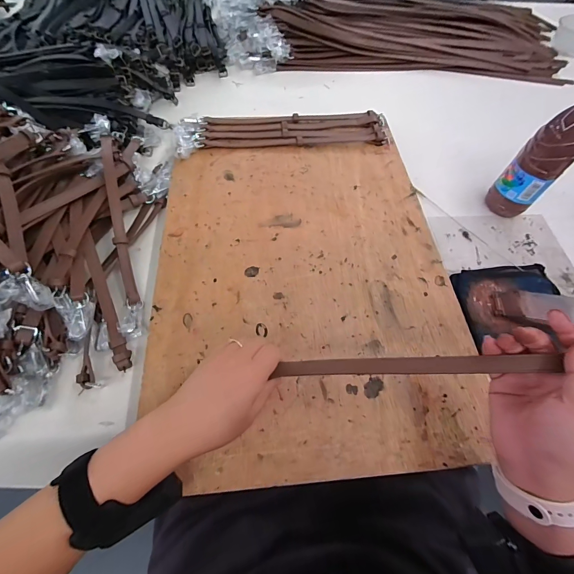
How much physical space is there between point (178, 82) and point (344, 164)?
461 millimetres

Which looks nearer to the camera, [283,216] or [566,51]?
[283,216]

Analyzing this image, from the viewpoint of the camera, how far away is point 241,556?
1.201 ft

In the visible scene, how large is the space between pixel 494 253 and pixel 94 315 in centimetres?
60.4

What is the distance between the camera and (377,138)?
21.68 inches

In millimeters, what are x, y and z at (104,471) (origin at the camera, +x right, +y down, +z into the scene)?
(-136, 137, 233)

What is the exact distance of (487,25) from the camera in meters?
0.791

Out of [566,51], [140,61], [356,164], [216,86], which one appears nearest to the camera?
[356,164]

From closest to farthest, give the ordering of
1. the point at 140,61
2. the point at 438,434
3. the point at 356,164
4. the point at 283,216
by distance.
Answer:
the point at 438,434, the point at 283,216, the point at 356,164, the point at 140,61

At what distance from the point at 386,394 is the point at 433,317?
0.122 metres

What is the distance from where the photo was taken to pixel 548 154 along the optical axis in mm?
467

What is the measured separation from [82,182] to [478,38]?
97.7 cm

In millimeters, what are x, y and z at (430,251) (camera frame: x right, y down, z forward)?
(213, -53, 454)

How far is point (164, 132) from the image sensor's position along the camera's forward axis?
1.986ft

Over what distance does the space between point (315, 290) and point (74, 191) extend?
38.4 centimetres

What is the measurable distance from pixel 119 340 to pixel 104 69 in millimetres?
543

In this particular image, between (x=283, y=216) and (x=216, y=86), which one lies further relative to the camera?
(x=216, y=86)

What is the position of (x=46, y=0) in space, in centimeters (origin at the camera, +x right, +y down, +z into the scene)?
(-62.8, -75.2, 79.7)

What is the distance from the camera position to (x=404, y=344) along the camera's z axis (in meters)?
0.383

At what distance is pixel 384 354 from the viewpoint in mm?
376

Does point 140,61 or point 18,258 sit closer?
point 18,258

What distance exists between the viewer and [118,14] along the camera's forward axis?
0.756 metres

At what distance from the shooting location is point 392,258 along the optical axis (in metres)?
0.443
